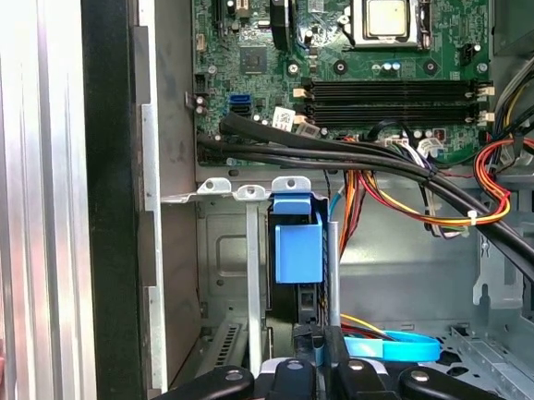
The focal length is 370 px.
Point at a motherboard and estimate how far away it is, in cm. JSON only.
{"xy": [315, 53], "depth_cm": 29.9}
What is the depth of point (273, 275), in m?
0.168
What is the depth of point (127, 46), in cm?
14.3
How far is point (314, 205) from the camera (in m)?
0.171
